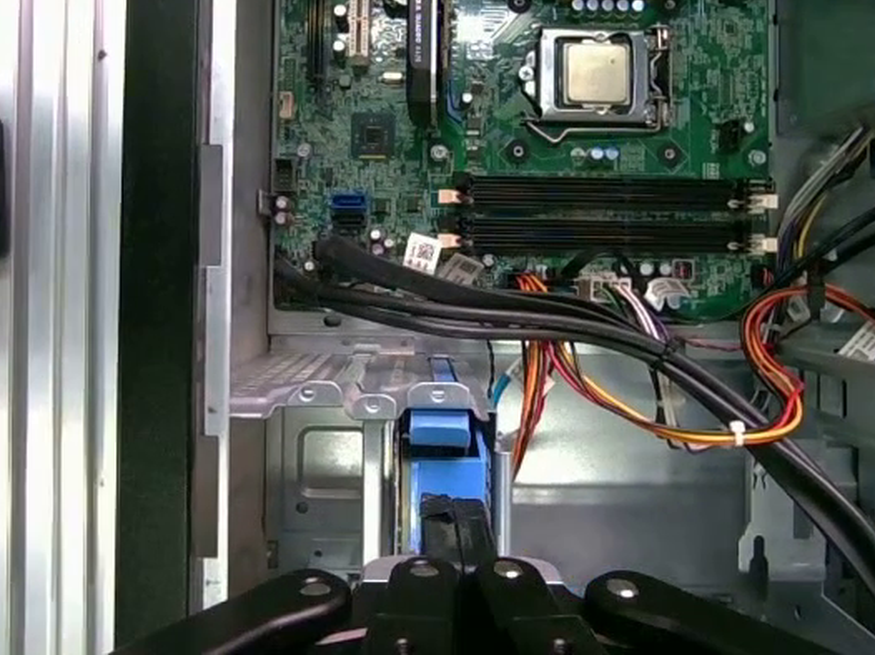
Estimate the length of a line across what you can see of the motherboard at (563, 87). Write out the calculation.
Physical size ~ 24.4 cm
Edge pixels: (276, 87), (767, 87)
Size in pixels = 767 - 276 = 491 px
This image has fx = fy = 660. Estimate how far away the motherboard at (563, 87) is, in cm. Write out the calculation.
Depth = focal length * physical size / size in pixels = 660 * 24.4 / 491 = 32.8 cm
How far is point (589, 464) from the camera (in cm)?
33.7
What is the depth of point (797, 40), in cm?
31.9
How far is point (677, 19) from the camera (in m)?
0.33
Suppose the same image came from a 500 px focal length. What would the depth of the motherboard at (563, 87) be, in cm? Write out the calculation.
Depth = focal length * physical size / size in pixels = 500 * 24.4 / 491 = 24.8 cm
